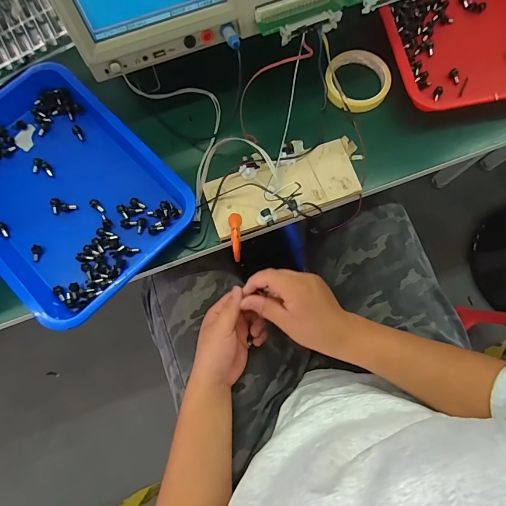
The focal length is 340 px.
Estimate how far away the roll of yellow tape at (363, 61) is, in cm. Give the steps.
Edges: (325, 81), (391, 81)
Physical size ≈ 9.7 cm
Size in pixels = 391 − 325 = 66 px
Depth = focal length × physical size / size in pixels = 340 × 9.7 / 66 = 50.0 cm
